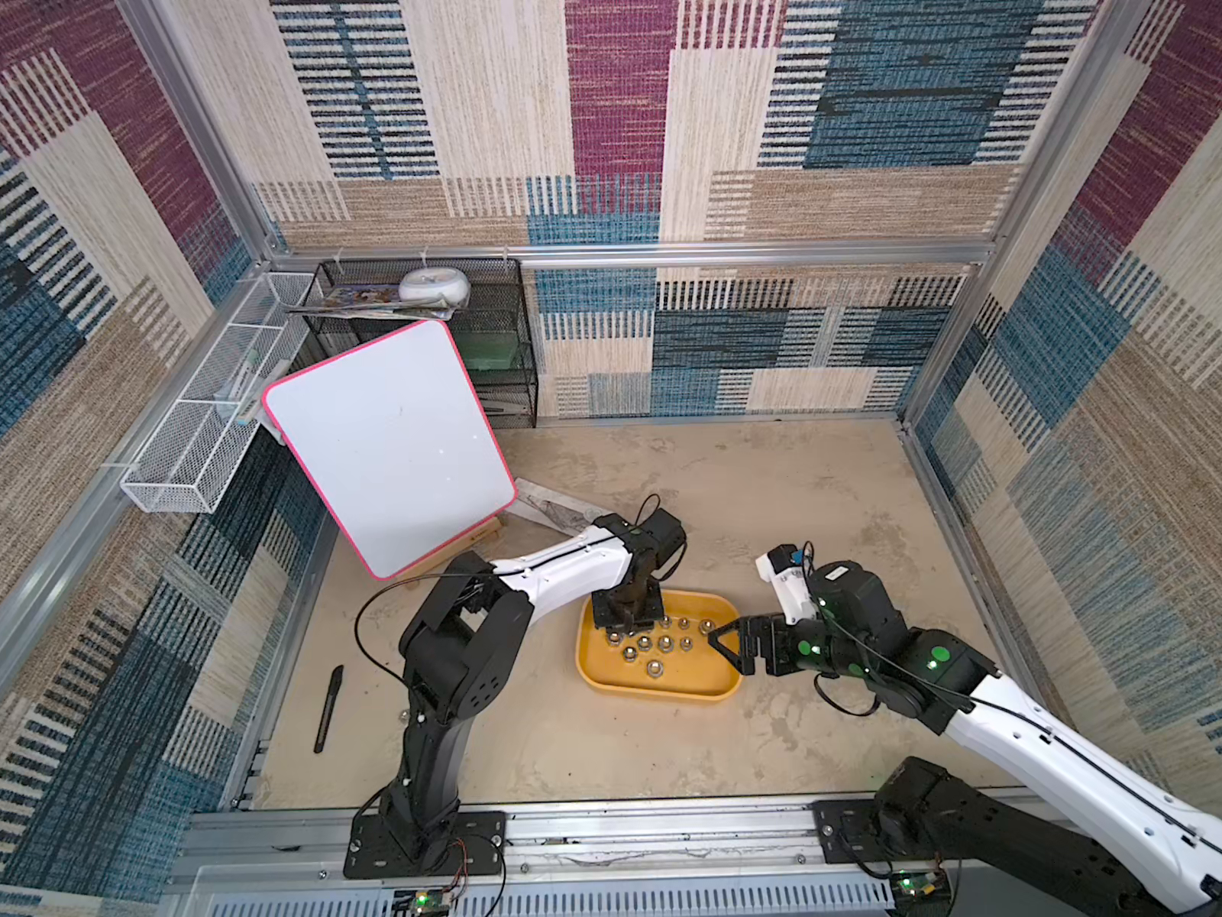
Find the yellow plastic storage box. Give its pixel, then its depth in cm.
(674, 658), 90.5 cm
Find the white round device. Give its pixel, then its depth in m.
(449, 288), 0.895 m
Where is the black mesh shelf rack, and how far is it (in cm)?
(353, 310), 80.7 cm
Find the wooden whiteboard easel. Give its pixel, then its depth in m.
(494, 526), 1.007 m
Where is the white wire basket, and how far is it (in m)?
(187, 464), 0.714 m
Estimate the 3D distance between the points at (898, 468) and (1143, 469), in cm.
43.7
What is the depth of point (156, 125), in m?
0.73
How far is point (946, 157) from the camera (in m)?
0.86
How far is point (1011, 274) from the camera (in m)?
0.95
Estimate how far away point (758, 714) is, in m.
0.85
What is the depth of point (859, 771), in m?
0.80
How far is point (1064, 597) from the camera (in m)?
0.86
